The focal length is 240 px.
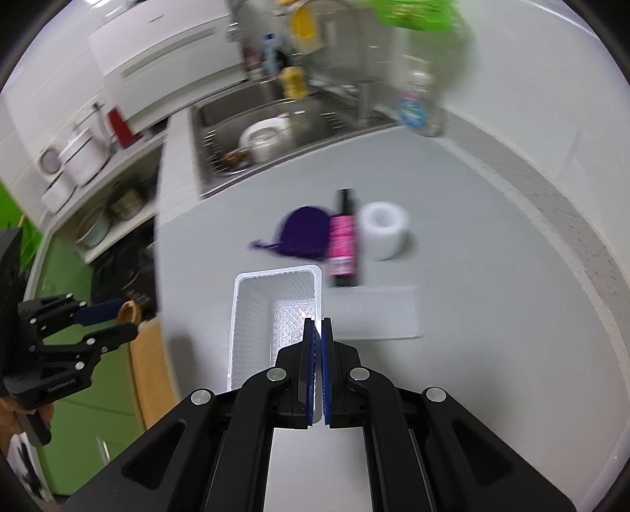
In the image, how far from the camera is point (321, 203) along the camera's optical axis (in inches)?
11.96

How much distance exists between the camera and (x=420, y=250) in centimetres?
24.9

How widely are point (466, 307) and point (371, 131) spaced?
35.2 cm

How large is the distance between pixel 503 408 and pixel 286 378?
0.22 meters

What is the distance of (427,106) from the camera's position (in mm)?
326

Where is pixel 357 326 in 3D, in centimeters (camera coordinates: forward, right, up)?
(21.3, 3.6, -5.3)

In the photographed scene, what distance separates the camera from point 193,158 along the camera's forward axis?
0.44 metres

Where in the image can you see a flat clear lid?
(374, 311)

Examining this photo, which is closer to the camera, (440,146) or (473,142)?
(473,142)

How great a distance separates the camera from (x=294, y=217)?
284mm

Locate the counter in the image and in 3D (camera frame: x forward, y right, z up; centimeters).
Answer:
[473, 252], at (23.8, 18.0, 1.8)

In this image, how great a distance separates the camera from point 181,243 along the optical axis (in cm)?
30.2

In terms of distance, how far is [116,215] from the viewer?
3.561 ft

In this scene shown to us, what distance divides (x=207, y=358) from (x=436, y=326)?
0.22 meters

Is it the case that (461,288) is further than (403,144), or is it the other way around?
(403,144)

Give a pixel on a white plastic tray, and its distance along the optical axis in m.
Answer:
(276, 311), 0.151 m

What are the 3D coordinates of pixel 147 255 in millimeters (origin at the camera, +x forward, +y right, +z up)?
(1132, -965, 69)

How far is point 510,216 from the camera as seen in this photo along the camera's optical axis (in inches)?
10.15

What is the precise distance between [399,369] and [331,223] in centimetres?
17.0

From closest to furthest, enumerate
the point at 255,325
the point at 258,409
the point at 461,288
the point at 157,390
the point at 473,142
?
the point at 258,409
the point at 255,325
the point at 461,288
the point at 473,142
the point at 157,390
